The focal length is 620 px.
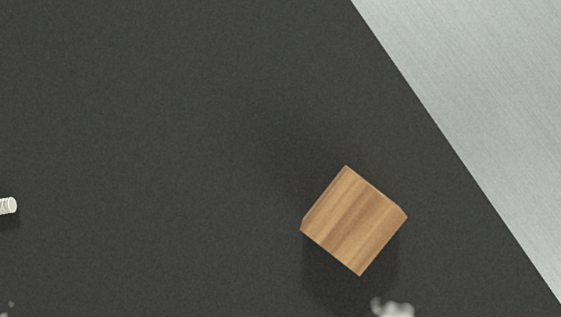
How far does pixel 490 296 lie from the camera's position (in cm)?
22.4

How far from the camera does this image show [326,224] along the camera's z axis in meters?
0.20

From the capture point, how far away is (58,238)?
0.24m

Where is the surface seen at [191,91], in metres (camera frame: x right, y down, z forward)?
(-0.033, -0.025, 0.229)

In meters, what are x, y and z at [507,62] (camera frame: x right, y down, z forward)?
(0.081, -0.035, 0.220)

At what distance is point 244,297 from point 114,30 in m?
0.11

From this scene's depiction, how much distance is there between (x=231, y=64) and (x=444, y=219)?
3.78 inches

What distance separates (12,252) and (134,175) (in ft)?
0.19

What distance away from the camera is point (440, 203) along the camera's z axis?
223 mm

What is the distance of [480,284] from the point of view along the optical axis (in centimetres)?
22.4

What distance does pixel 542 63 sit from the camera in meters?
0.22

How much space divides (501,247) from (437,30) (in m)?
0.08

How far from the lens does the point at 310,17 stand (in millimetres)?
223

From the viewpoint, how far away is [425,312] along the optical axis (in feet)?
0.74
